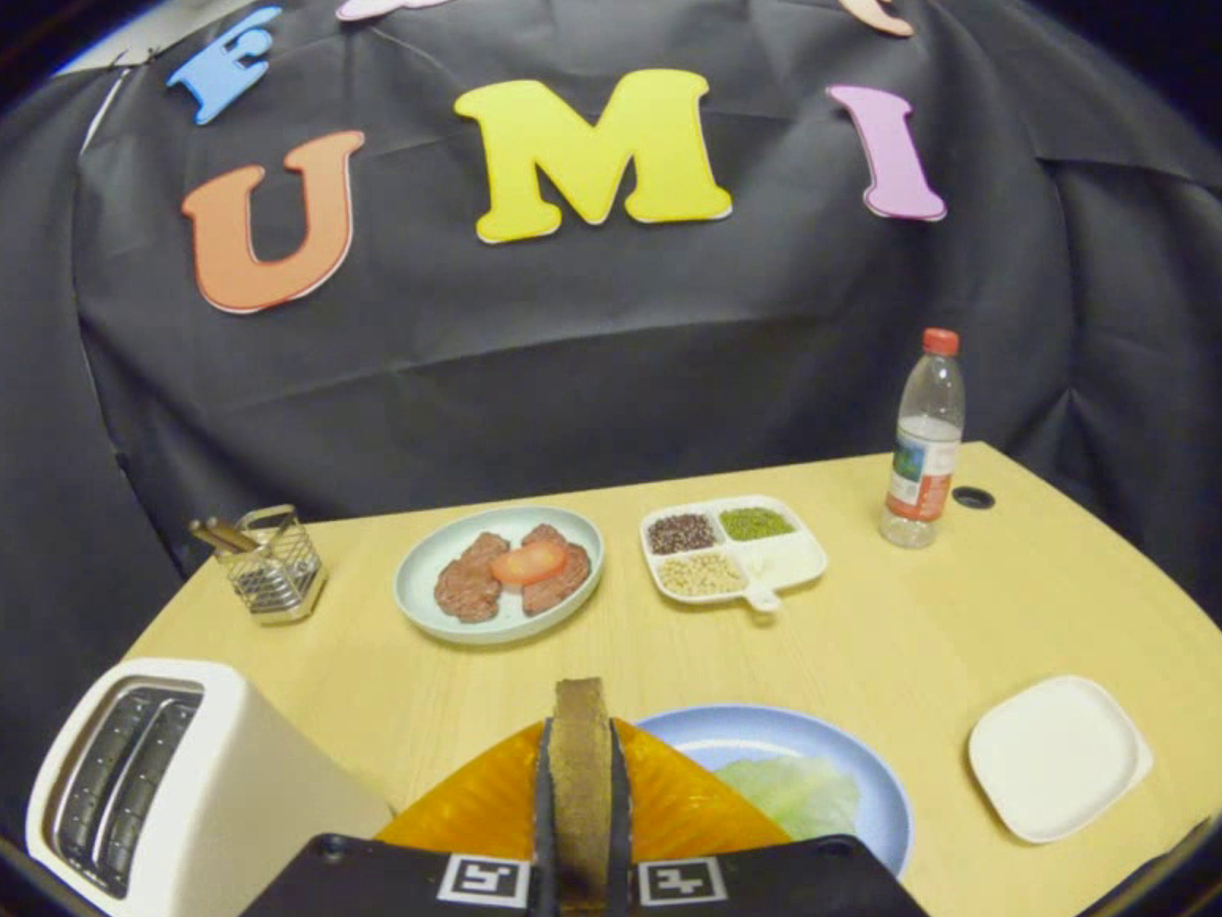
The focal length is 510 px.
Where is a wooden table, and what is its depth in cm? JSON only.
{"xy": [936, 634], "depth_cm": 32.8}
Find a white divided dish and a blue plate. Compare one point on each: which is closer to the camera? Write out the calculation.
White divided dish: at (793, 563), depth ≈ 42.9 cm
Blue plate: at (841, 760), depth ≈ 22.9 cm
Compare the depths: 22.9 < 42.9
Closer: blue plate
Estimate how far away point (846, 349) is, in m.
0.687
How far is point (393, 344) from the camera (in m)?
0.628
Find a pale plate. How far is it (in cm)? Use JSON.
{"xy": [437, 547], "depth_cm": 51.2}
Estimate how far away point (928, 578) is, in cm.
39.2
